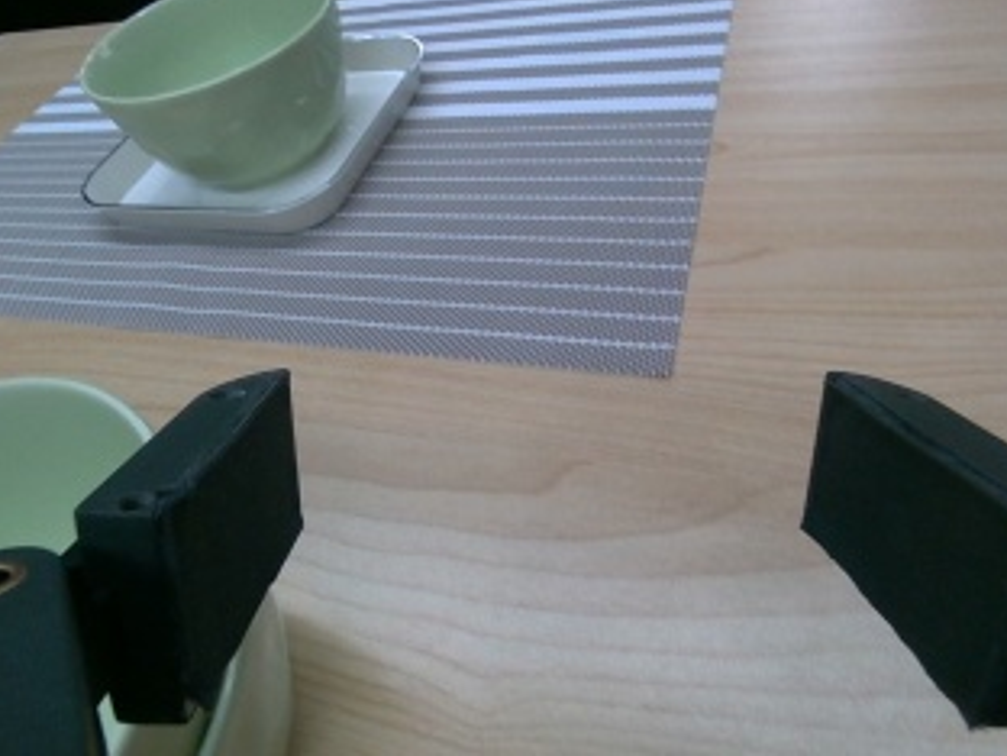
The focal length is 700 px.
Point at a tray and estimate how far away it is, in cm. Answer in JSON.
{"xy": [166, 211], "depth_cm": 32.2}
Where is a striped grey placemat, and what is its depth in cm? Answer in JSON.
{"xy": [498, 253], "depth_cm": 28.1}
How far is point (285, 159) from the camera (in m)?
0.33
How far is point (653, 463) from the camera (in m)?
0.21
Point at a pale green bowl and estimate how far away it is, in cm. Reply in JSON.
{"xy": [166, 72], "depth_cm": 35.9}
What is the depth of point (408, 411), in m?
0.24
